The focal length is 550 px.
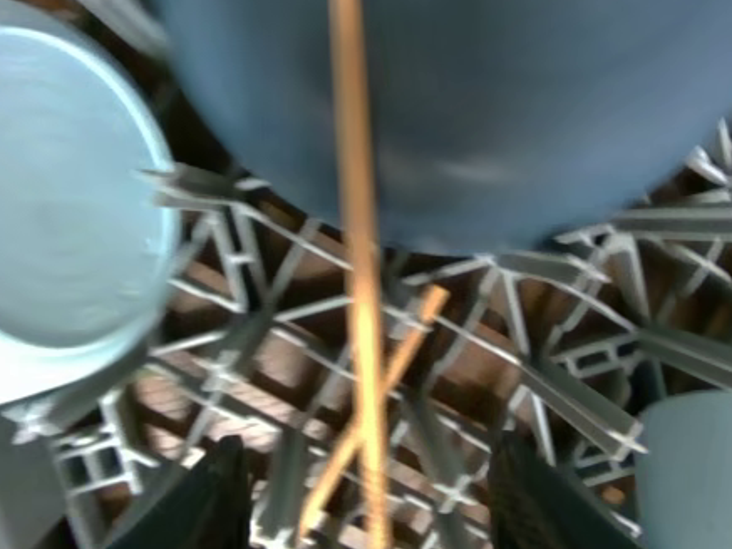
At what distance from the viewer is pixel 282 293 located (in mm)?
228

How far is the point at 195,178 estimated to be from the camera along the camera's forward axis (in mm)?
166

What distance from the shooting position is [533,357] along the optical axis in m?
0.232

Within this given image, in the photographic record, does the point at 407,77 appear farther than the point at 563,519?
Yes

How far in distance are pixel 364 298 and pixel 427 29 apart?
0.070m

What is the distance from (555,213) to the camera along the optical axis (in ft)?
0.505

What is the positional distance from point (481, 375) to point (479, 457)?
0.036 m

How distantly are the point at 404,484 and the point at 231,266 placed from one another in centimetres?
12.4

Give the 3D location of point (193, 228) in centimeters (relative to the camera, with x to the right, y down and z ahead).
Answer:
(-6.9, -1.9, 22.1)

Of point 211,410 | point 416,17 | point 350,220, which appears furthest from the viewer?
point 211,410

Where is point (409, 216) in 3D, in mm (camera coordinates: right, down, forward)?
(12, -16, 153)

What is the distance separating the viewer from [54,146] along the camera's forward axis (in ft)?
0.463

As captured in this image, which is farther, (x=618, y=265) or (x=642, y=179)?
(x=618, y=265)

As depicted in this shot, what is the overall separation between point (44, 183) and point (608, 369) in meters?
0.219

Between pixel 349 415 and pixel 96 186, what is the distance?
0.142m

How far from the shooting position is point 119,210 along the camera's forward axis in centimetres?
16.0

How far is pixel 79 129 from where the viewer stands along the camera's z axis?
14.8 centimetres

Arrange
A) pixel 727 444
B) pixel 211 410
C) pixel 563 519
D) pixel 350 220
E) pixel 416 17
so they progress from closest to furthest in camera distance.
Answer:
pixel 563 519 → pixel 416 17 → pixel 350 220 → pixel 727 444 → pixel 211 410

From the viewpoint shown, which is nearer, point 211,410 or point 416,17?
point 416,17

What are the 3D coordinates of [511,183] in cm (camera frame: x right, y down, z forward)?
(3.8, -2.4, 14.3)

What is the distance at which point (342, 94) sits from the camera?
0.132 metres

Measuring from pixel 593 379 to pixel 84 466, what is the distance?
0.728 ft

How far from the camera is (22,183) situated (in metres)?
0.133
